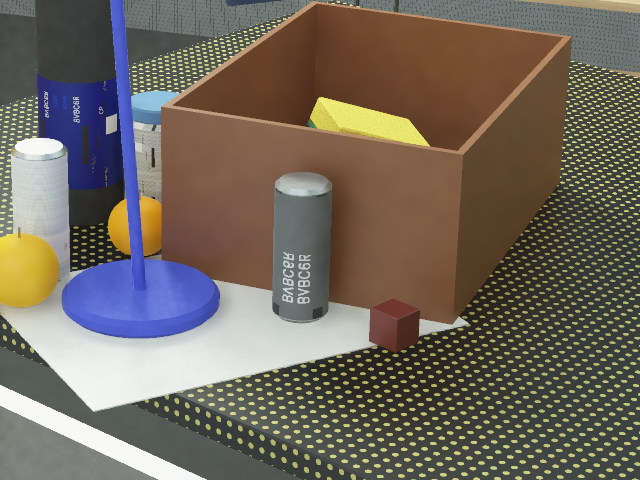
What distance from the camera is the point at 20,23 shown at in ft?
17.351

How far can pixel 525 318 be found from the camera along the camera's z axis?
1.817 meters

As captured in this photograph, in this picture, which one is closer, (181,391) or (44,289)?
(181,391)

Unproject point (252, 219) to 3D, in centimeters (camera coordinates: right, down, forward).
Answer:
(-6.4, -2.0, 183.3)

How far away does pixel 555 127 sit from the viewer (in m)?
2.073

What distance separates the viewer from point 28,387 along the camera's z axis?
332.6 cm

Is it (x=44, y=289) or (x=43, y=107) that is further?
(x=43, y=107)

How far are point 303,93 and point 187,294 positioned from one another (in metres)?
0.442

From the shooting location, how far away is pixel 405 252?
178.6 cm

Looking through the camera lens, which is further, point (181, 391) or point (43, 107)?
point (43, 107)

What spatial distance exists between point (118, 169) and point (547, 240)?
451 mm

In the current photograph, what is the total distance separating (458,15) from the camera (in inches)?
197.33

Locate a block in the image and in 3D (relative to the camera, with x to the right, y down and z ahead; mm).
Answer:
[394,325], at (67, 77, 1728)

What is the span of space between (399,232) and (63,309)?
0.321 meters

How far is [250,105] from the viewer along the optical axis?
2021 mm

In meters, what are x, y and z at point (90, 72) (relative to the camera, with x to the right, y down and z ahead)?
(-0.231, -0.168, 1.929)

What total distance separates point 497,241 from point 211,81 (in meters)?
0.326

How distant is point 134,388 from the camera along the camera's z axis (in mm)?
1660
